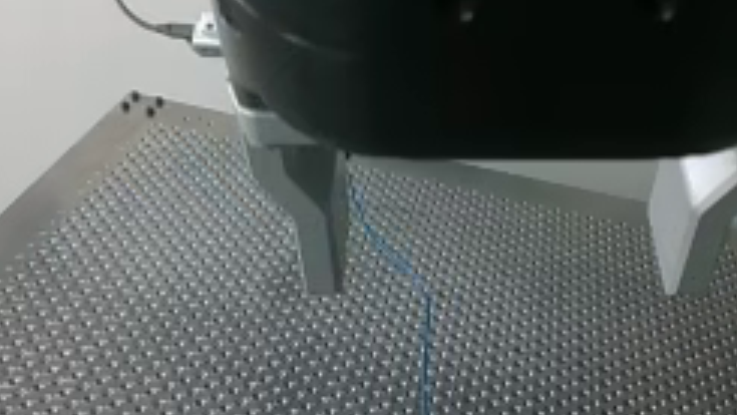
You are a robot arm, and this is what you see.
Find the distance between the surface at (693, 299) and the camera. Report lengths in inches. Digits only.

36.9

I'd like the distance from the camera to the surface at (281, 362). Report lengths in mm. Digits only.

781

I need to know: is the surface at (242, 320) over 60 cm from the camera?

Yes

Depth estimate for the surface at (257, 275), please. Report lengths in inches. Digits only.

34.7

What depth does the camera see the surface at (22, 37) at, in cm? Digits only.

170.5

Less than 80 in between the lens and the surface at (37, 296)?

Yes

